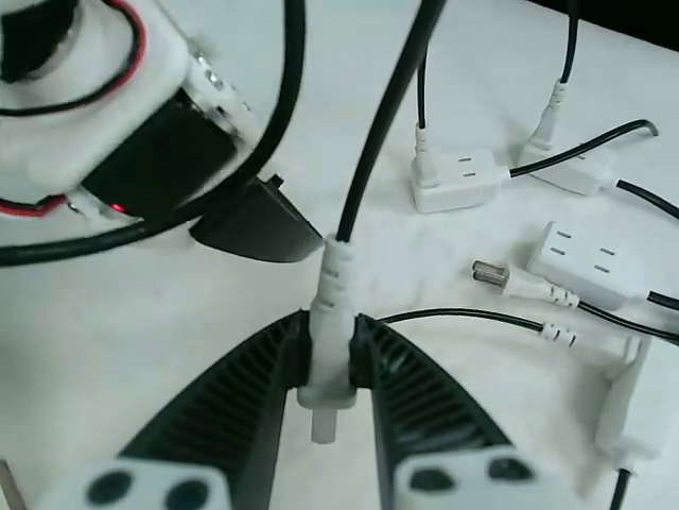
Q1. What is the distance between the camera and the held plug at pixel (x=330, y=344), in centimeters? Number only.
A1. 12.4

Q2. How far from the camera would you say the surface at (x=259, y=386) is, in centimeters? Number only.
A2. 10.0

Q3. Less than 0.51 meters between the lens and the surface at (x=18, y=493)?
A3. Yep

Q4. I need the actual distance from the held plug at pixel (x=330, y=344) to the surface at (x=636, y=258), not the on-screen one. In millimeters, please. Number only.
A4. 196

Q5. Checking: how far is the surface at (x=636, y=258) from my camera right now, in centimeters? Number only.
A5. 24.4

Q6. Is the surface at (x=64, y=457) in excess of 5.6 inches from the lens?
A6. Yep

